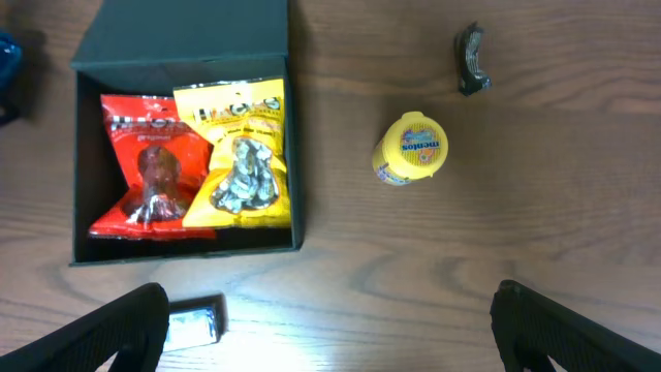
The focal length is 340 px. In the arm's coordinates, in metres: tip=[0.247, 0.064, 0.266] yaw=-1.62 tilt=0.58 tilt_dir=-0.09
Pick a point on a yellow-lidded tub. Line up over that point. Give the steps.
Yellow-lidded tub: pixel (409, 155)
Where the gripper would land: (321, 254)
Error right in the image ≈ 0.075 m
Error up in the image ≈ 0.089 m
Image right, in the arm's axes = (cos(yaw), sin(yaw)) = (cos(-1.62), sin(-1.62)) = (-0.049, -0.999)
Image up, in the arm's axes = (-sin(yaw), cos(yaw)) = (0.999, -0.049)
Move = error right × image right + error up × image up = 0.075 × (-0.049, -0.999) + 0.089 × (0.999, -0.049) = (0.085, -0.079) m
New position = tip + move = (0.247, 0.064) + (0.085, -0.079) = (0.332, -0.015) m
Length of the move = √(0.085² + (-0.079)²) = 0.116 m
Lined up before moving (within 0.02 m)? 0.116 ≥ 0.02, so no
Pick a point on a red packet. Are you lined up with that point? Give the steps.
Red packet: pixel (161, 150)
Where the gripper would land: (321, 254)
Error right in the image ≈ -0.157 m
Error up in the image ≈ 0.100 m
Image right, in the arm's axes = (cos(yaw), sin(yaw)) = (cos(-1.62), sin(-1.62)) = (-0.049, -0.999)
Image up, in the arm's axes = (-sin(yaw), cos(yaw)) = (0.999, -0.049)
Move = error right × image right + error up × image up = -0.157 × (-0.049, -0.999) + 0.100 × (0.999, -0.049) = (0.108, 0.152) m
New position = tip + move = (0.247, 0.064) + (0.108, 0.152) = (0.355, 0.216) m
Length of the move = √(0.108² + 0.152²) = 0.186 m
Lined up (within 0.02 m)? 0.186 ≥ 0.02, so no
